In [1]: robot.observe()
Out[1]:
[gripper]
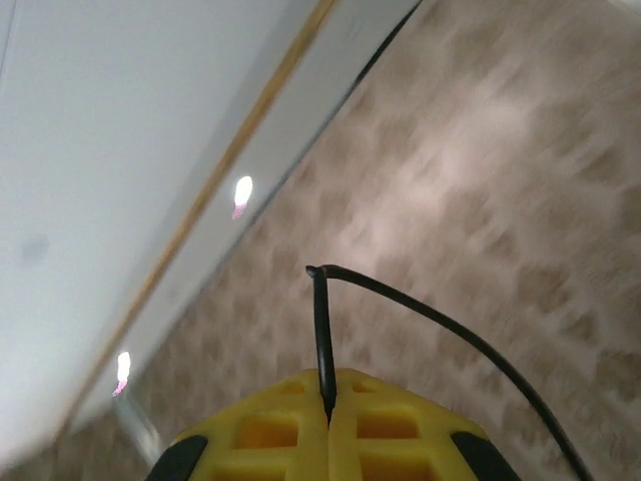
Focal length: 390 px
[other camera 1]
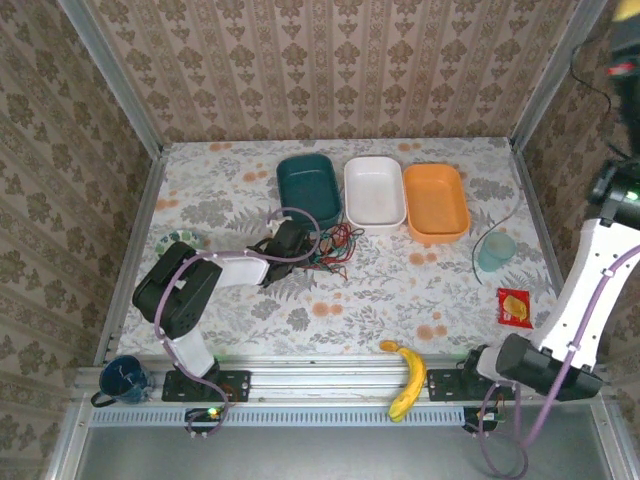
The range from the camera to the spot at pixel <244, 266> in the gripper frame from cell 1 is 28.7 inches.
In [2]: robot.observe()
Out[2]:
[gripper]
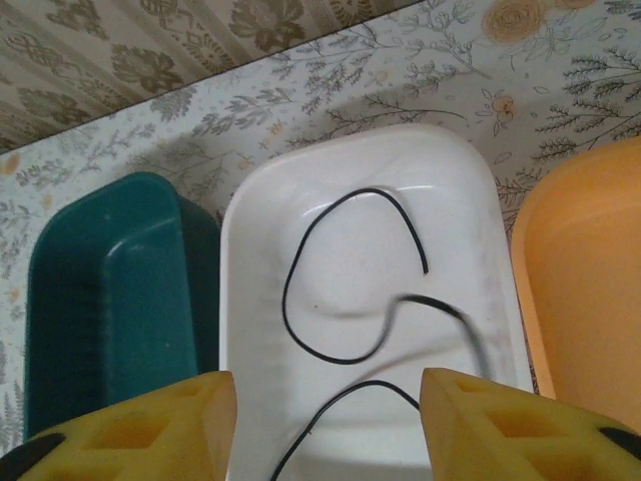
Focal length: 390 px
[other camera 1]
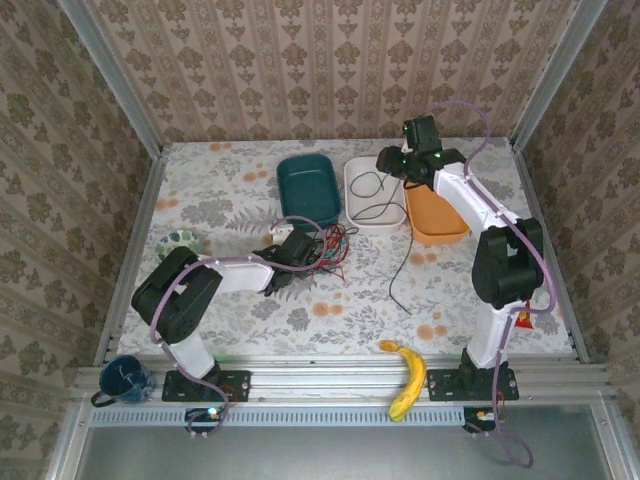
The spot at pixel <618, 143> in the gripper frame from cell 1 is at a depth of 16.7 inches.
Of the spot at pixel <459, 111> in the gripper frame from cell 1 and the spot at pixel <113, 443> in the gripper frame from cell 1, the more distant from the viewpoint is the spot at pixel <113, 443> in the gripper frame from cell 1.
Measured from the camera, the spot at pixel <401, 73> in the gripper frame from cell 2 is 11.7 inches away.
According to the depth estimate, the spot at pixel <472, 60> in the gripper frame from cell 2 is 10.9 inches from the camera.
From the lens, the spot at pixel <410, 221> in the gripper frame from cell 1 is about 22.0 inches away.
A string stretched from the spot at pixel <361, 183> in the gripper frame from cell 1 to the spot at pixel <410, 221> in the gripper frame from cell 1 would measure 3.6 inches.
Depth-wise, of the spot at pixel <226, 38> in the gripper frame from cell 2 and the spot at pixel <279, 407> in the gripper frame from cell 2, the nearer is the spot at pixel <279, 407> in the gripper frame from cell 2.
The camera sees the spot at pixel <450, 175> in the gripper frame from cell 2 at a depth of 8.9 inches.
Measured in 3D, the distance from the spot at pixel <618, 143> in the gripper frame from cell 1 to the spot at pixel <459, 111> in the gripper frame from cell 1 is 7.0 inches.
